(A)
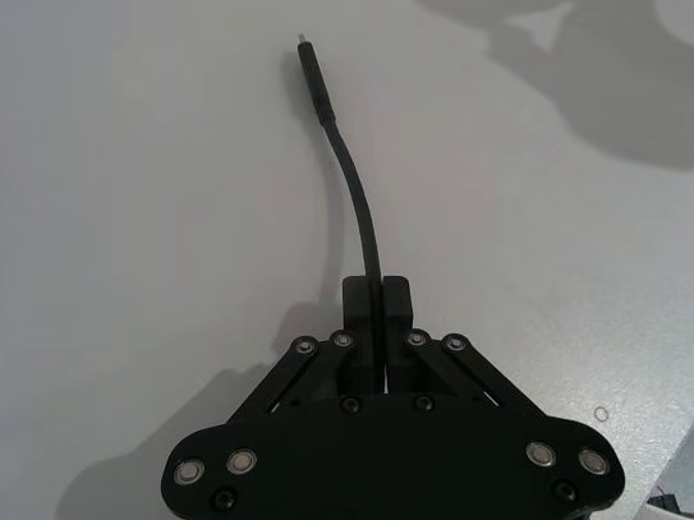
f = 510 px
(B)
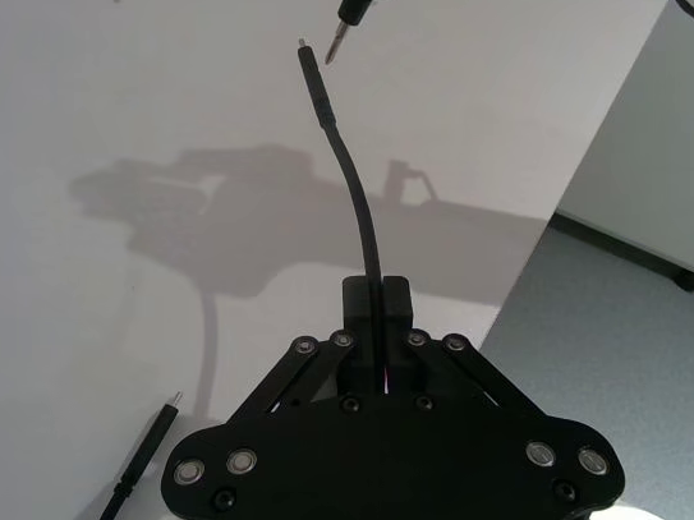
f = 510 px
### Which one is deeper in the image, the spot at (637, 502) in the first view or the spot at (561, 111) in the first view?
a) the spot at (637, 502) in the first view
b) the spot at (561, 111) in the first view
b

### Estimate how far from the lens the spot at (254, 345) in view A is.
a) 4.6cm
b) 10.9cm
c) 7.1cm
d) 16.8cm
d

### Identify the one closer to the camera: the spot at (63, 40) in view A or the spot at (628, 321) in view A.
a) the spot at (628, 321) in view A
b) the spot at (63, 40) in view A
a

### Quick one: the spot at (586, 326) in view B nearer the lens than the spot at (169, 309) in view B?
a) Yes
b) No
b

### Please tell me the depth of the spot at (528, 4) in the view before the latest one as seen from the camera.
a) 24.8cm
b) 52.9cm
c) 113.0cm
a

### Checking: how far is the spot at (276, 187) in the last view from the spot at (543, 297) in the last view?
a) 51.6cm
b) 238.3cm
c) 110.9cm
c

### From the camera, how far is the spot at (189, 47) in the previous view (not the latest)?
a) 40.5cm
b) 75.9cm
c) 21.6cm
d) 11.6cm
c

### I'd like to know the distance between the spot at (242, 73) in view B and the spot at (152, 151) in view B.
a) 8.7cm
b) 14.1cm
a

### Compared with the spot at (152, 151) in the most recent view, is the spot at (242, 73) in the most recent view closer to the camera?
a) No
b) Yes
a

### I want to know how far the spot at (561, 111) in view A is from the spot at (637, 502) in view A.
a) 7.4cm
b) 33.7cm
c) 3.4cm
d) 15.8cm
d

